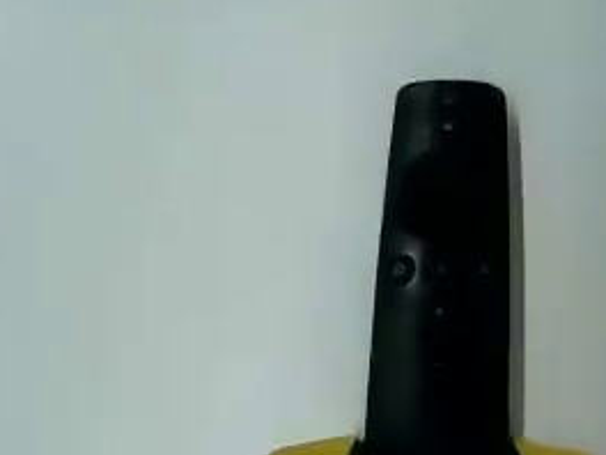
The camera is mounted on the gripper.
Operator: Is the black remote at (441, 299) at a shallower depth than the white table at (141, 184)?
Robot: yes
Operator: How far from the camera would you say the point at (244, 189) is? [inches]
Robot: 7 in
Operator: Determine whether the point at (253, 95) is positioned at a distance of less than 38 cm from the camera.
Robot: yes
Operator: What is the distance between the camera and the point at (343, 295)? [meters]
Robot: 0.15 m
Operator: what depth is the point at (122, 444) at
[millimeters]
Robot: 148 mm
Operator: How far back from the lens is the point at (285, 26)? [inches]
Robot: 8 in
